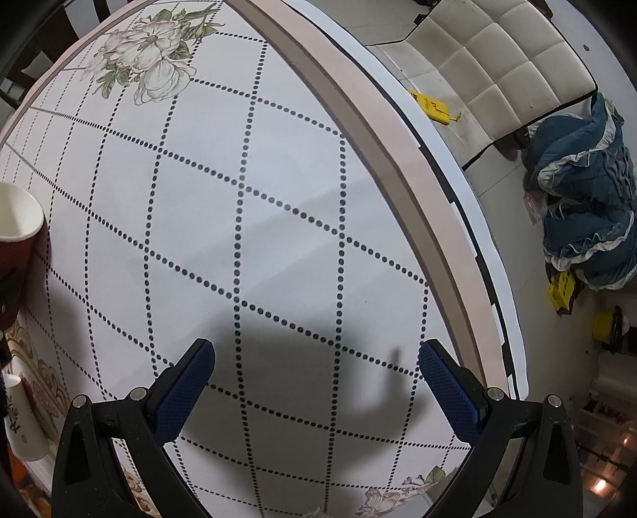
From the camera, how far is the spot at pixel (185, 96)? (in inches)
4.7 in.
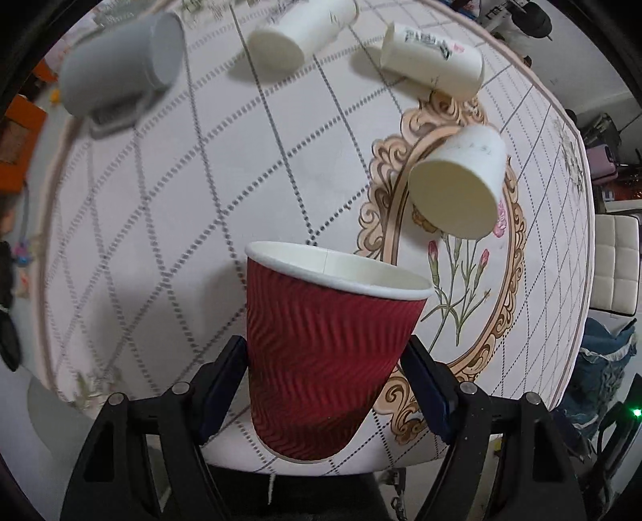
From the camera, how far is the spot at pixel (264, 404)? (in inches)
3.7 in.
